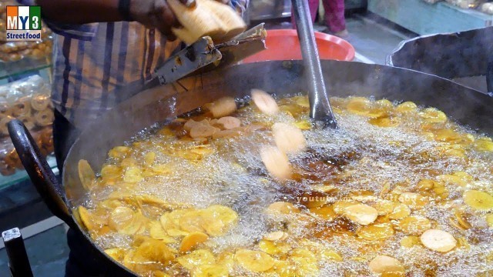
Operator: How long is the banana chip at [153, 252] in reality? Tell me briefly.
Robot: It measures roughly 48 mm.
